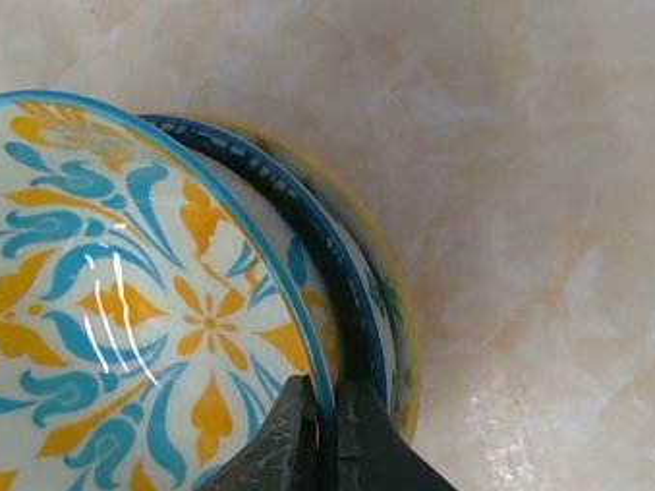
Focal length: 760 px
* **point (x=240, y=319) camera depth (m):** 0.183
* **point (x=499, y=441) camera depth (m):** 0.226
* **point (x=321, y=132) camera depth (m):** 0.241
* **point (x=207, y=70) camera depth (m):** 0.255
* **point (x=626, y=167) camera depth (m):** 0.207
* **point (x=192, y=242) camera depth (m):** 0.182
